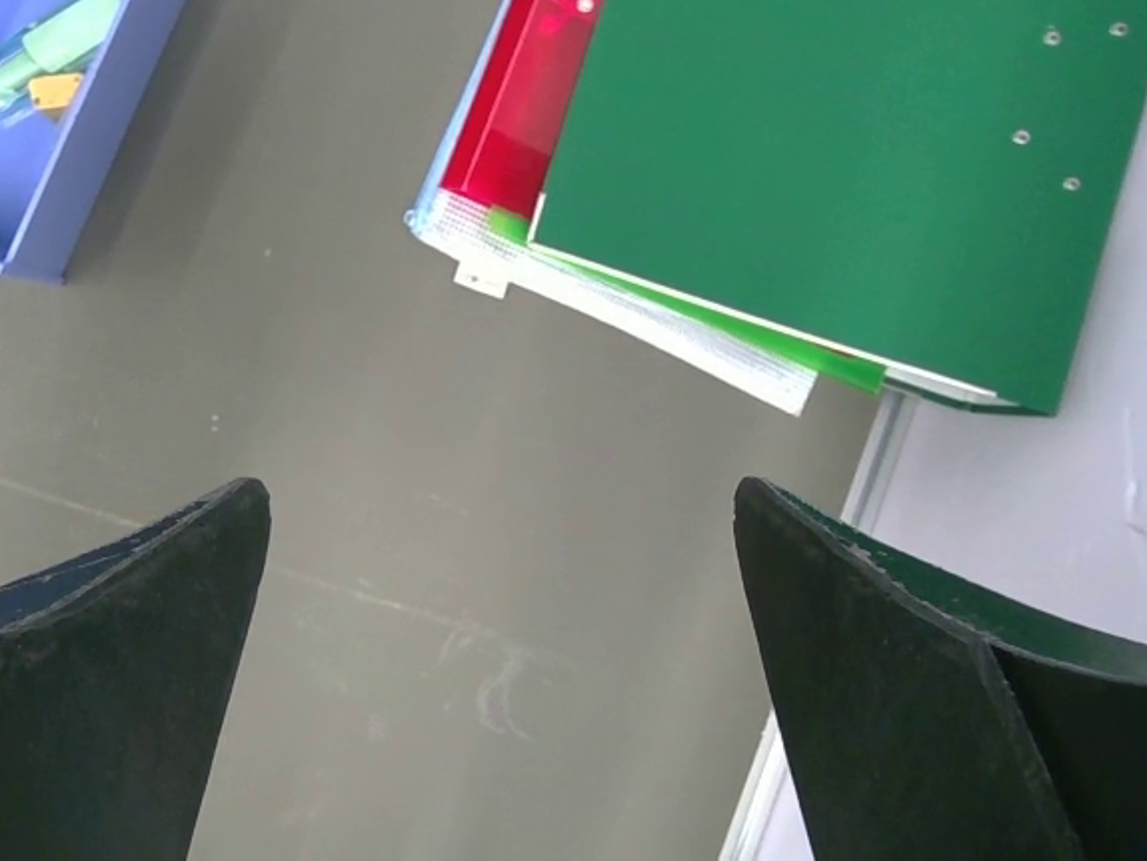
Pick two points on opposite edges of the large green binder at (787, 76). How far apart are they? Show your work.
Actual size ≈ 27.8 cm
Opposite edges: (598, 23), (1123, 171)
Apparent size = √((1123 - 598)² + (171 - 23)²) = 545 px
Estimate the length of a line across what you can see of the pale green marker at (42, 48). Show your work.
Actual size ≈ 2.2 cm
Opposite edges: (29, 27), (57, 73)
Apparent size = √((57 - 29)² + (73 - 27)²) = 54 px
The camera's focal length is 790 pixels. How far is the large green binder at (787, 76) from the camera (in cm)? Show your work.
Distance from the camera = focal length × actual size / apparent size = 790 × 27.8 / 545 = 40.3 cm
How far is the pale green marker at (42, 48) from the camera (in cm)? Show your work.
Distance from the camera = focal length × actual size / apparent size = 790 × 2.2 / 54 = 32.2 cm
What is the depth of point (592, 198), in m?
0.387
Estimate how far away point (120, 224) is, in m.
0.363
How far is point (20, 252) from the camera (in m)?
0.296
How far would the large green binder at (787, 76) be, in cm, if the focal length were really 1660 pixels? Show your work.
Distance from the camera = focal length × actual size / apparent size = 1660 × 27.8 / 545 = 84.7 cm
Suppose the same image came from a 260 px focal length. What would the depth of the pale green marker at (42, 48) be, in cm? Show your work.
Distance from the camera = focal length × actual size / apparent size = 260 × 2.2 / 54 = 10.6 cm
